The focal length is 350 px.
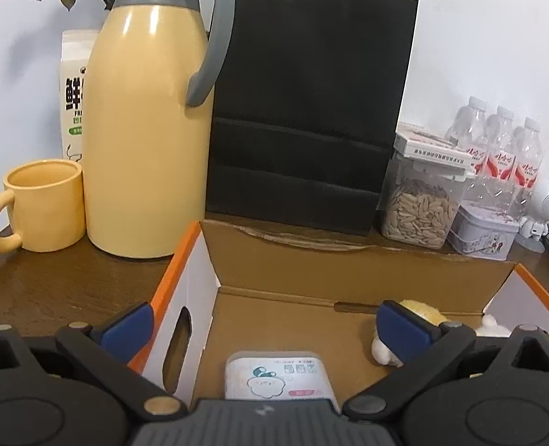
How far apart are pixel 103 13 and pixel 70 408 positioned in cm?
62.4

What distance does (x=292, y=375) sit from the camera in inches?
7.61

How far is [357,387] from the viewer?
240 millimetres

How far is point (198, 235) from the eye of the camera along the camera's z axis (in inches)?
11.10

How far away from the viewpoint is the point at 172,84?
28.5cm

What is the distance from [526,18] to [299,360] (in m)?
0.66

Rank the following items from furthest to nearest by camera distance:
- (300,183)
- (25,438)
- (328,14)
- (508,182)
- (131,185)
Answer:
(508,182) → (300,183) → (328,14) → (131,185) → (25,438)

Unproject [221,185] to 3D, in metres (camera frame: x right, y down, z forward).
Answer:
(-0.071, -0.050, 0.468)

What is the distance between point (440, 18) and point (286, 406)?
0.59 m

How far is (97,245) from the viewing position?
347 millimetres

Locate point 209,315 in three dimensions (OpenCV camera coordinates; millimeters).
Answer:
(-53, 76, 277)

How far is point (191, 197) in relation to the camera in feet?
1.17

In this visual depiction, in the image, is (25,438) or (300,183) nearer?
(25,438)

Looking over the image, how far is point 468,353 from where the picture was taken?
81 millimetres

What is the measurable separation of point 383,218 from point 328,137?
0.14 meters

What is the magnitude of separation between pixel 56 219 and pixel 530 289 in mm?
492

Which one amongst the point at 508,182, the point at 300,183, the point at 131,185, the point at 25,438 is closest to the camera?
the point at 25,438

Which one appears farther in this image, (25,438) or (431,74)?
(431,74)

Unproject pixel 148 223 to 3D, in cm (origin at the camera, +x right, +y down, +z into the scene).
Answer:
(-12.5, 0.1, 33.4)

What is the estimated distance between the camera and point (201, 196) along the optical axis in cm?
37.6

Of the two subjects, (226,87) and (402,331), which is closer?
(402,331)

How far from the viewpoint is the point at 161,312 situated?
188mm

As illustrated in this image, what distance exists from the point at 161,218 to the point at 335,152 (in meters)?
0.23
